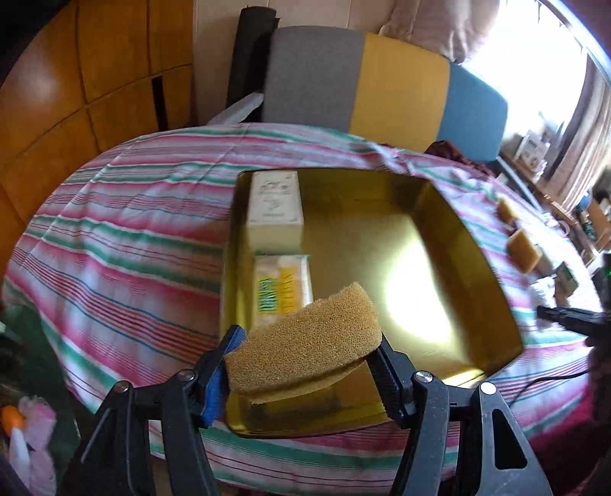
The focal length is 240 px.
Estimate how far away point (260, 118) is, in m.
0.846
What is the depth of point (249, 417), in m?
0.152
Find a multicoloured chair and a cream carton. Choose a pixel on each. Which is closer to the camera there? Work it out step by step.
Multicoloured chair: at (382, 84), depth ≈ 67.4 cm
Cream carton: at (275, 206), depth ≈ 22.5 cm
Comparison: 22.5 < 67.4
Answer: cream carton
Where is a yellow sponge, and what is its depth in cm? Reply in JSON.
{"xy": [305, 347], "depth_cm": 9.2}
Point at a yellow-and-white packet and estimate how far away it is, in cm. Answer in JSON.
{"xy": [284, 289], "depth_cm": 20.0}
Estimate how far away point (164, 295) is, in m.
0.211
